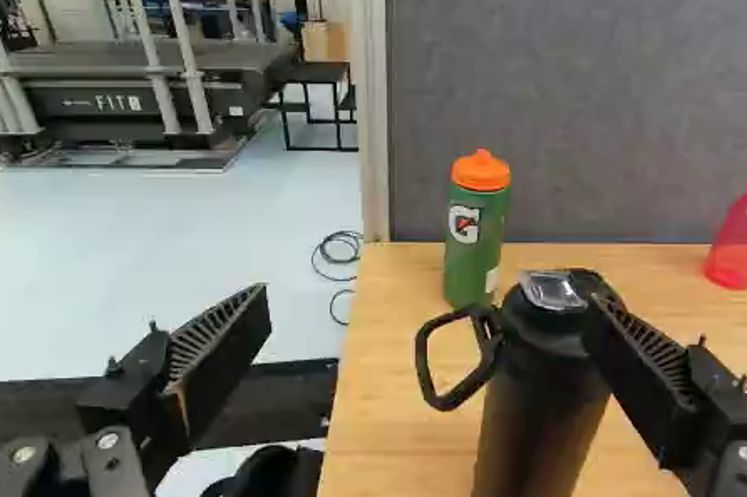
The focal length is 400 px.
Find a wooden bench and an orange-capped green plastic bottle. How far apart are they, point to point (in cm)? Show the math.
Wooden bench: at (386, 419), depth: about 40.3 cm
Orange-capped green plastic bottle: at (476, 268), depth: about 50.2 cm
Gap in the image plane: about 17.2 cm
Depth gap = 50.2 - 40.3 = 9.9 cm
Total distance = sqrt(gap in the image plane^2 + depth gap^2) = sqrt(17.2^2 + 9.9^2) = 19.8 cm
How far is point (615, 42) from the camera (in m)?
0.560
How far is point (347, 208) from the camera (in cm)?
211.7
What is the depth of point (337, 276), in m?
1.625
